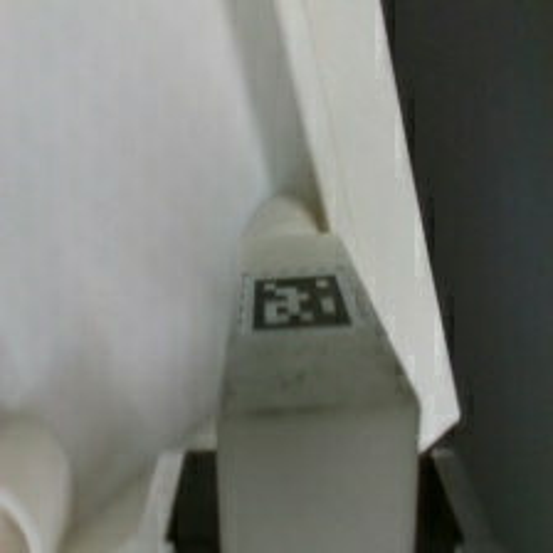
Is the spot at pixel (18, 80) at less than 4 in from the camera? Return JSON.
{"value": false}
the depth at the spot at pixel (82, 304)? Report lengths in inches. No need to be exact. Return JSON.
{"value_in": 6}
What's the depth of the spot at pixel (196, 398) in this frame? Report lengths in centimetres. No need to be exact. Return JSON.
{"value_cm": 16}
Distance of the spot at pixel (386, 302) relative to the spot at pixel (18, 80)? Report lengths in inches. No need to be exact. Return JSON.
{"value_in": 5}
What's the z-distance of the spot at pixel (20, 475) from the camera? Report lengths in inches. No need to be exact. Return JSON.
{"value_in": 6}
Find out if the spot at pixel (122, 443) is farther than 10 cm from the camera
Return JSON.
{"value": true}
